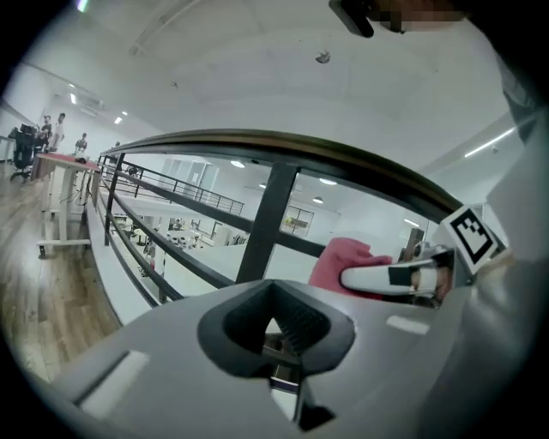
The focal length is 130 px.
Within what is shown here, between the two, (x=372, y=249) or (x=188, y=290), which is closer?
(x=372, y=249)

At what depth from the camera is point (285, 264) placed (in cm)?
161.7

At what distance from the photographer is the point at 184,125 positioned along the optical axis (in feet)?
9.216

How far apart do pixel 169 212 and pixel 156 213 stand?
16.48 inches

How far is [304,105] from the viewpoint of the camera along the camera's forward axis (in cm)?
227.1

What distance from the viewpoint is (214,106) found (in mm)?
2801

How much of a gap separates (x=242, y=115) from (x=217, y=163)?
2498mm

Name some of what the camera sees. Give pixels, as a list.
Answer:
- dark upright post [268,219]
- red-topped counter [64,164]

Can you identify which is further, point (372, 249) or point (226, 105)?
point (226, 105)

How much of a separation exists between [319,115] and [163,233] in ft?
17.812

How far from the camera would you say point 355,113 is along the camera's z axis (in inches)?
78.05

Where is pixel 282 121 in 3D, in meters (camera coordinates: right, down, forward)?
(0.276, -2.596, 2.995)

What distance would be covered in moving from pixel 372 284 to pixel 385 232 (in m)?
2.967

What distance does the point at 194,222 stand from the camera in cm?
860.0

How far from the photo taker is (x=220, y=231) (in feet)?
25.645

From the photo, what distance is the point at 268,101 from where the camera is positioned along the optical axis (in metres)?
2.439

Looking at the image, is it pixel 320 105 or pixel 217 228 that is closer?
pixel 320 105

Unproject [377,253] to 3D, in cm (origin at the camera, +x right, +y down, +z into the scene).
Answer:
(131.8, 43.7, 133.8)
